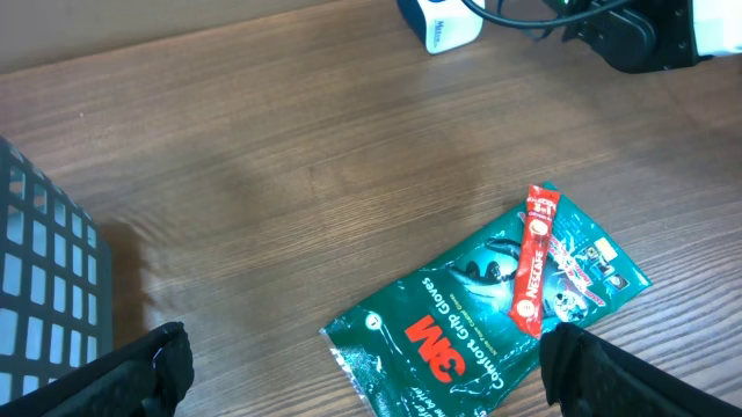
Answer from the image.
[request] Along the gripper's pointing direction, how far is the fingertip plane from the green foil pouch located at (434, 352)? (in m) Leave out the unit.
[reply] 0.169
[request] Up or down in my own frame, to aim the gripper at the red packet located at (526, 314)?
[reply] down
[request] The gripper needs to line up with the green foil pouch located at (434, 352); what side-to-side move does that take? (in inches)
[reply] 2.2 to the right
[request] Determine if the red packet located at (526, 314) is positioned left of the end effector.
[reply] No
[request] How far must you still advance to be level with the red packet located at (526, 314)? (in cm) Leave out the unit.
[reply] 19.5
